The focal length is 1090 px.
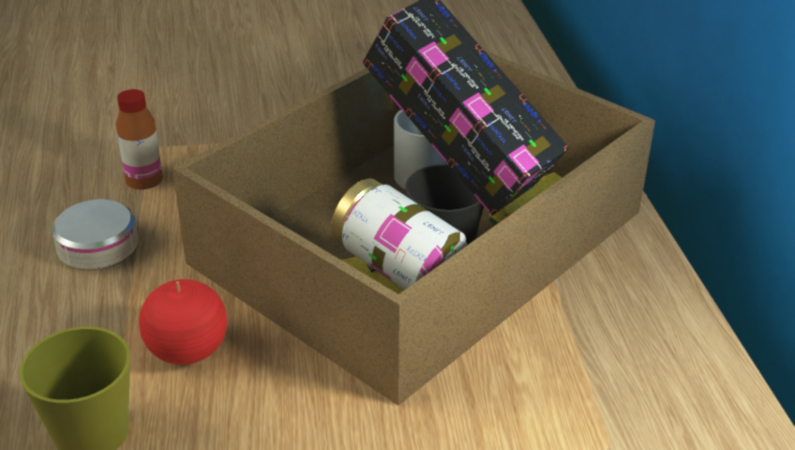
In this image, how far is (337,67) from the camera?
4.858 ft

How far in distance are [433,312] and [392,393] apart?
85 millimetres

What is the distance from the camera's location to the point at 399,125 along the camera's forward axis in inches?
48.87

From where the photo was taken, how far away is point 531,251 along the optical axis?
1.052 metres

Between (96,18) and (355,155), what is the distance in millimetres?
556

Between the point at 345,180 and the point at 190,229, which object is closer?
the point at 190,229

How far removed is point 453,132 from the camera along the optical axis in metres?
1.064

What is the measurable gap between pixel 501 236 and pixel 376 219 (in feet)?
0.380

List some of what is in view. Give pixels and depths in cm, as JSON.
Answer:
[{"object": "jar", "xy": [393, 232], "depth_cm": 99.6}, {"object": "cup", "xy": [79, 376], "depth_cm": 95.2}]

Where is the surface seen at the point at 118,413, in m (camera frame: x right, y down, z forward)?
(-0.233, 0.158, 0.909)

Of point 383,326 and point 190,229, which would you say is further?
point 190,229

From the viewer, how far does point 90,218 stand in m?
1.141

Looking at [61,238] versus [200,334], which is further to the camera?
[61,238]

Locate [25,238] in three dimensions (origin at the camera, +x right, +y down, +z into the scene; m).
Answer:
(-0.400, 0.015, 1.172)

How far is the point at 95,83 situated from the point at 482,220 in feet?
1.898

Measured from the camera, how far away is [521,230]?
40.07 inches

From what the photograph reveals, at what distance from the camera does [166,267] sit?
113.3 cm

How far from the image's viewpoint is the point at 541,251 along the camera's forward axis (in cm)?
106.9
